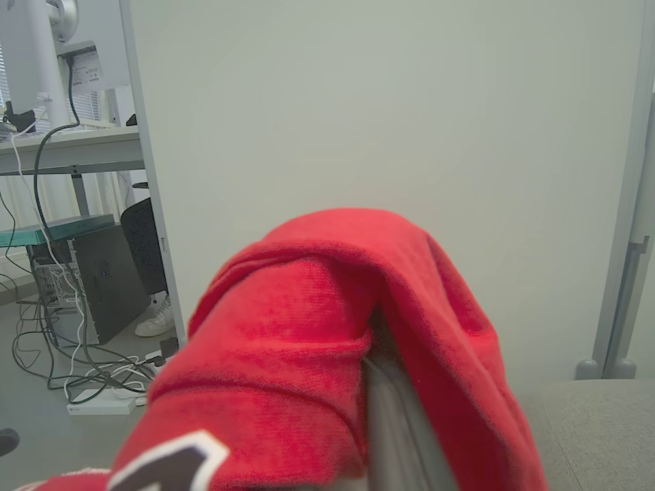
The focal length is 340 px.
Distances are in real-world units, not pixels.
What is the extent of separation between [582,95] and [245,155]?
62.7 centimetres

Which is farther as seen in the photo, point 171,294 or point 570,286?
point 171,294

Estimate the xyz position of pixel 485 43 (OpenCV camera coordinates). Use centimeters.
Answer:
(27.0, -34.5, 55.2)

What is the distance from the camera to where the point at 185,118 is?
70.2 centimetres

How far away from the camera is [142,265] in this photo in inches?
52.06

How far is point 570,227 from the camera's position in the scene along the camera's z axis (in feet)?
1.958

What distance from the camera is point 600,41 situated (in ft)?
1.688

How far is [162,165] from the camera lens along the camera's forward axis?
74.3cm

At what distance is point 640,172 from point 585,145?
111mm

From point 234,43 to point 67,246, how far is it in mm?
1001

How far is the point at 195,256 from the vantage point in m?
0.782

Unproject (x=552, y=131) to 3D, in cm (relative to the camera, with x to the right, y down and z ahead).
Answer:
(39.5, -20.1, 56.5)

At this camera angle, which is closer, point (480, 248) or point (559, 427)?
point (559, 427)

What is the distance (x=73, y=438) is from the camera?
0.839 meters

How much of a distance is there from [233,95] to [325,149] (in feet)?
0.702

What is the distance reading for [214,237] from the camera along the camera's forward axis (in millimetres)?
759

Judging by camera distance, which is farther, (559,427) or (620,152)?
(620,152)

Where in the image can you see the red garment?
(302,327)
